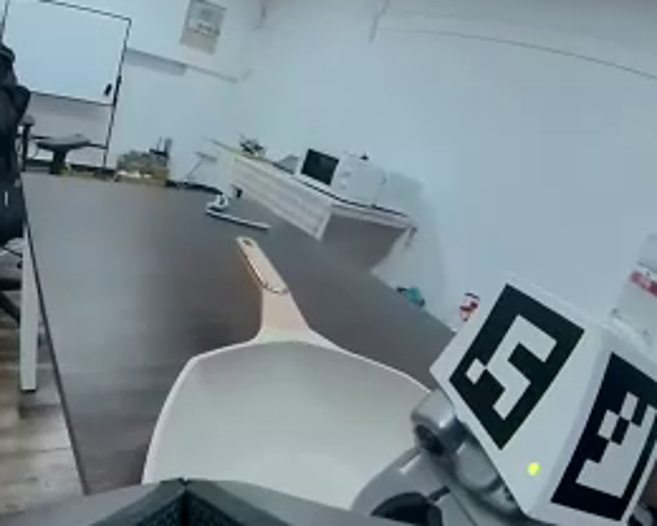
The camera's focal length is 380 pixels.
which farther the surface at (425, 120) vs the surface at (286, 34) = surface at (286, 34)
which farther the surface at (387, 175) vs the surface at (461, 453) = surface at (387, 175)
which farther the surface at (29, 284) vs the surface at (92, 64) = surface at (92, 64)
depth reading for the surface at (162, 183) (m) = 4.30
